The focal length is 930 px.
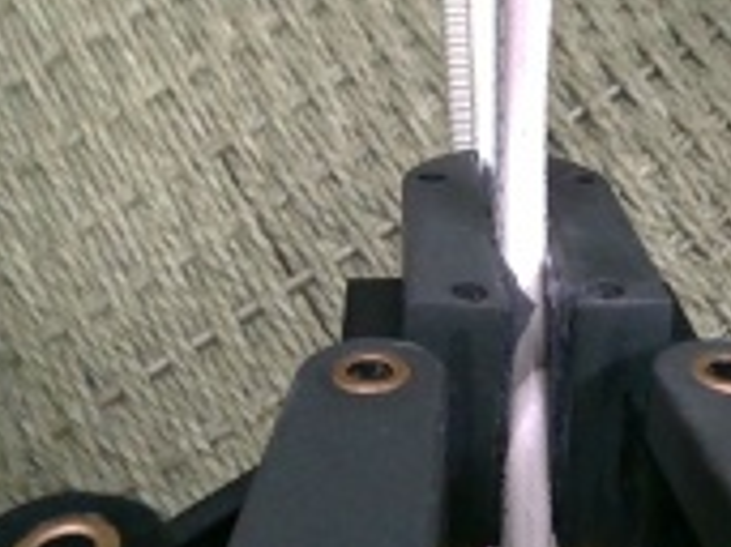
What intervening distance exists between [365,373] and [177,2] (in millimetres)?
224

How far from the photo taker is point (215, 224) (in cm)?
25.0

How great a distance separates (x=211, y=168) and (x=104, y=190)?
29 millimetres

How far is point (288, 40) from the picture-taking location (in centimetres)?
26.7

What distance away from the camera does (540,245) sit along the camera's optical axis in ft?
0.307

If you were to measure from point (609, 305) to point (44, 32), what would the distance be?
0.235 m

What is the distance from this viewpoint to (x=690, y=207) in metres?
0.236

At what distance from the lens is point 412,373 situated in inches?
2.98

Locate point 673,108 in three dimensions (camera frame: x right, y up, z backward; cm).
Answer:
(8.4, 4.5, -24.7)

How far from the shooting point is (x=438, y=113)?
0.833ft

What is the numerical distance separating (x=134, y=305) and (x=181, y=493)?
0.164 ft

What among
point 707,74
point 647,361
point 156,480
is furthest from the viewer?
point 707,74

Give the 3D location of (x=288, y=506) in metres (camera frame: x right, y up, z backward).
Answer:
(-0.005, -0.015, -0.063)

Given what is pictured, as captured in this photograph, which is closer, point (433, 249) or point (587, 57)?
point (433, 249)

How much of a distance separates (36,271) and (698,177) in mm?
177

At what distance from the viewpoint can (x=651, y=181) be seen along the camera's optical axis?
240mm

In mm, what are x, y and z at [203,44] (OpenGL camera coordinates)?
(-46, 66, -269)

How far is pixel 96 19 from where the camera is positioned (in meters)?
0.275

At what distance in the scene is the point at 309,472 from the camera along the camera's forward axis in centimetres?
6.6

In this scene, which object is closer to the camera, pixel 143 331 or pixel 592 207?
pixel 592 207

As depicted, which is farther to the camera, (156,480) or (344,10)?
(344,10)

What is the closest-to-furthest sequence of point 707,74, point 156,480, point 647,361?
1. point 647,361
2. point 156,480
3. point 707,74

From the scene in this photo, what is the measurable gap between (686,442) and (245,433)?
6.74 inches
